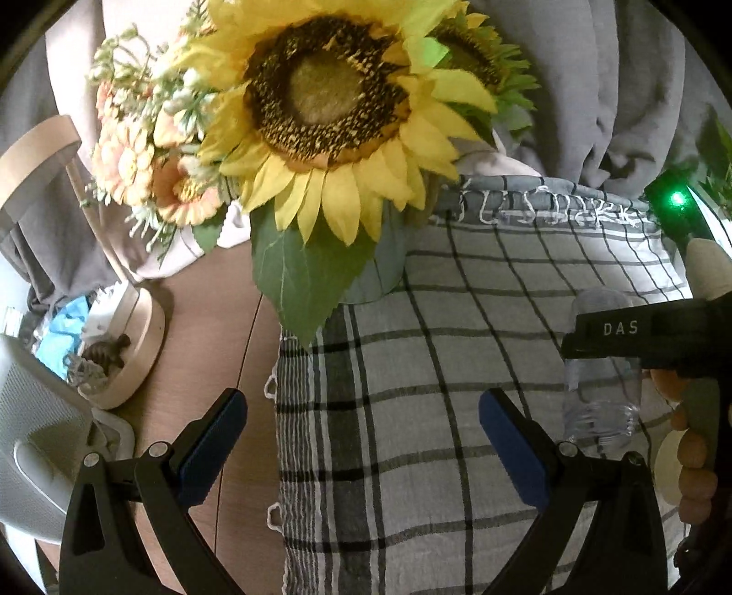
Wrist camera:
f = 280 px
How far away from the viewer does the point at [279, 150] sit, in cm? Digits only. 9
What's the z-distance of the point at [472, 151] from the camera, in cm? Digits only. 31
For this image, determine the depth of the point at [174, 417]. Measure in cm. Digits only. 22
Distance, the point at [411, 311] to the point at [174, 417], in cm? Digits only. 26
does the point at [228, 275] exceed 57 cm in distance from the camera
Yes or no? No.
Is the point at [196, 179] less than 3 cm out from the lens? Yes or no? No.
